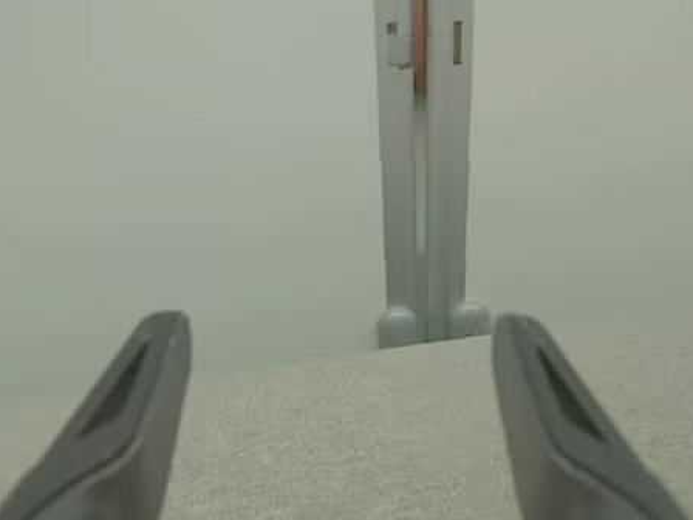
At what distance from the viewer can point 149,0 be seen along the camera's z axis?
595 mm

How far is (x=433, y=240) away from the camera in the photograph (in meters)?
0.714

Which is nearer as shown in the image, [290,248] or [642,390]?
[642,390]

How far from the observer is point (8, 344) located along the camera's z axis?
677mm

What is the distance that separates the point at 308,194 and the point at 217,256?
100 millimetres

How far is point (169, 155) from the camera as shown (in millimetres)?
643

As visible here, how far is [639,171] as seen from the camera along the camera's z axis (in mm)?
722

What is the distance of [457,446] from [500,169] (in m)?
0.415

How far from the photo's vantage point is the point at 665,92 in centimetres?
69.5

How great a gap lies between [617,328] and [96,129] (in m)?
0.435

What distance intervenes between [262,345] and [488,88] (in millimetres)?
315

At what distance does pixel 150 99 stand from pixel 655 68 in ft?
1.447

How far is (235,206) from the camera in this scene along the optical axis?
0.671 metres

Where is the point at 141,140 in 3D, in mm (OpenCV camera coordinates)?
(-172, -102, 634)

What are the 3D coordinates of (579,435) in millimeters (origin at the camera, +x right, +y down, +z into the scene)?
(26, 20, 85)

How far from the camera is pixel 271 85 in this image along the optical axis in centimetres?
63.8

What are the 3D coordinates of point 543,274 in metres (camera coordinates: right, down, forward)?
(0.194, 0.014, 0.746)

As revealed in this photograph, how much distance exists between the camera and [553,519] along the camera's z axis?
0.083 meters

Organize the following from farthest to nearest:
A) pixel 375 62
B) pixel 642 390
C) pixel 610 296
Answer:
pixel 610 296, pixel 375 62, pixel 642 390

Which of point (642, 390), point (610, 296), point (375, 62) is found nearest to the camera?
point (642, 390)

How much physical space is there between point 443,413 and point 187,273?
391mm

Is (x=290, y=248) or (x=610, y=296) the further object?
(x=610, y=296)
